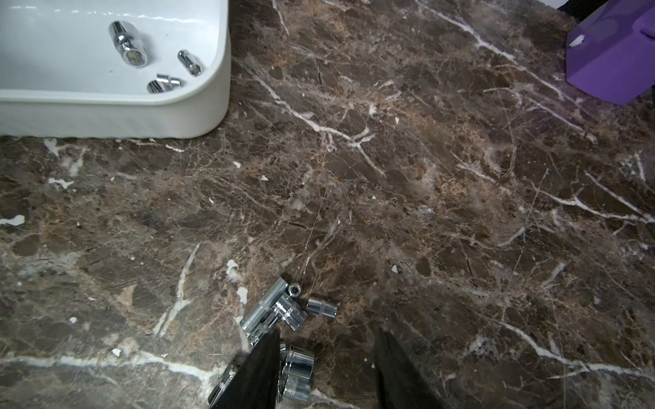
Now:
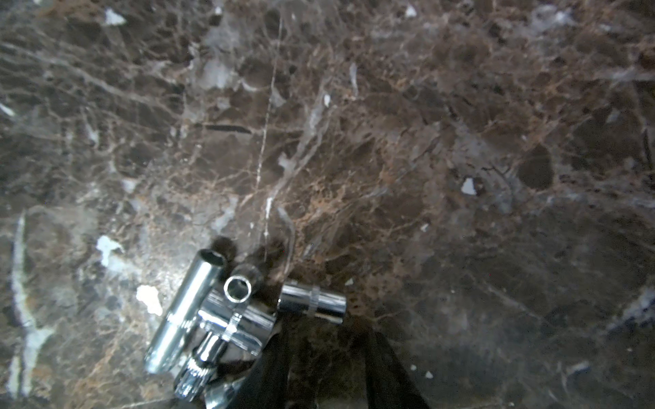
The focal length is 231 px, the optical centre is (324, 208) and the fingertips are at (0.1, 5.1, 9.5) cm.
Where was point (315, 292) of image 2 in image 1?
[323, 304]
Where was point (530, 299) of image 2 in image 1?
[423, 330]
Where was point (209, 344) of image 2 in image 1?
[274, 321]
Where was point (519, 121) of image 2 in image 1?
[415, 245]
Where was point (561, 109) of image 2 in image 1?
[432, 243]
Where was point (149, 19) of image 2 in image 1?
[277, 181]
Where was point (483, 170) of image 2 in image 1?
[401, 263]
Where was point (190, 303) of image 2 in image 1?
[273, 298]
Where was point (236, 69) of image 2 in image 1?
[305, 204]
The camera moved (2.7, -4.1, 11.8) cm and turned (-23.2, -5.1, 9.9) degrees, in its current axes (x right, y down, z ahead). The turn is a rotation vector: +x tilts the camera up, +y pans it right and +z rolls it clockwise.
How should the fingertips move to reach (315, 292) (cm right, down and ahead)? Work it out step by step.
In image 1: (323, 304)
Lens distortion: small, but non-square pixels can throw off triangulation
Depth ≈ 9.2 cm
Right of the camera ≈ -0.3 cm
Down from the camera ≈ 3.1 cm
From the fingertips = (right, down, depth) - fingertips = (-0.3, 3.1, 9.2) - (0.1, 5.1, 9.5) = (-0.4, -2.0, -0.3) cm
Between the fingers? no
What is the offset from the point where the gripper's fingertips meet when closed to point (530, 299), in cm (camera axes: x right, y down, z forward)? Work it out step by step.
In image 1: (423, 330)
Lens distortion: small, but non-square pixels can throw off triangulation
Depth ≈ 10.2 cm
Right of the camera ≈ 9.1 cm
Down from the camera ≈ 3.7 cm
From the fingertips = (right, down, depth) - fingertips = (9.1, 3.7, 10.2) - (0.1, 5.1, 9.5) = (9.0, -1.4, 0.7) cm
Between the fingers? no
